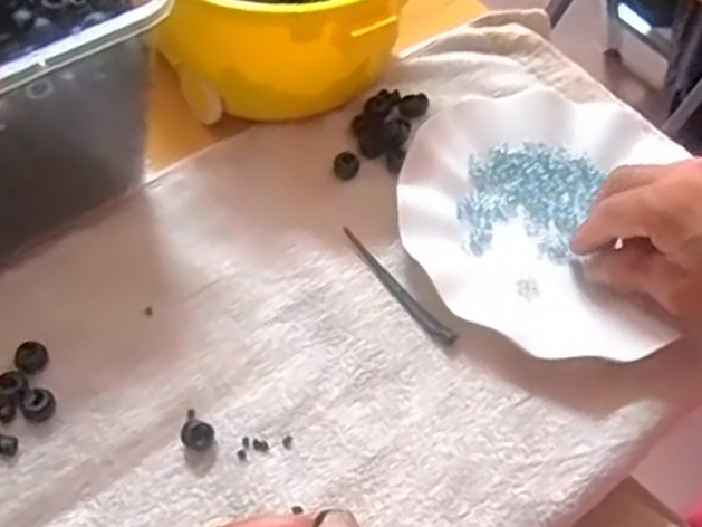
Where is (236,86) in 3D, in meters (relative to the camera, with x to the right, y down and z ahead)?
(-0.066, -0.102, 0.487)

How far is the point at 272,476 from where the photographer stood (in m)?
0.397

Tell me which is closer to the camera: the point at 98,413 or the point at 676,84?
the point at 98,413

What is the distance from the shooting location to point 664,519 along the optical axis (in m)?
0.464

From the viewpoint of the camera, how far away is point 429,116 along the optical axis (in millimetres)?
523

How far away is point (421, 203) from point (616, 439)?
0.164 metres

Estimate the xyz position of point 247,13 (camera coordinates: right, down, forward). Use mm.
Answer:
(-53, -128, 433)

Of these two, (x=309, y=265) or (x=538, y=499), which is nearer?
(x=538, y=499)

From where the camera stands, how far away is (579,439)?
42.6cm

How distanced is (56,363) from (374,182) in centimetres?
20.7

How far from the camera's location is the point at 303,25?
441mm

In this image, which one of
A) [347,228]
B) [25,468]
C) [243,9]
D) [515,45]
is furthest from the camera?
[515,45]

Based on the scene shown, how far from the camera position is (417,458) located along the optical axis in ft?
1.346

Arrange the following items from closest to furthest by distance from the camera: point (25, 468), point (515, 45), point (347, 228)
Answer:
point (25, 468) < point (347, 228) < point (515, 45)

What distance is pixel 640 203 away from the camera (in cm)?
41.0

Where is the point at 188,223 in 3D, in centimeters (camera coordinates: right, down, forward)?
(-9.2, -2.2, 47.6)

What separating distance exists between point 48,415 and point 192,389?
69 millimetres

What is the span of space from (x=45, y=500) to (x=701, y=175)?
1.116 ft

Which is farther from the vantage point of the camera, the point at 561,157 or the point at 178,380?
the point at 561,157

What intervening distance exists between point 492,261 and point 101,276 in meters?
0.216

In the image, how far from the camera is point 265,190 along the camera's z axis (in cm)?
49.7

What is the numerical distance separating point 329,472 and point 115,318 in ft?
0.452

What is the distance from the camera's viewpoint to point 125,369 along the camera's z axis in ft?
1.395
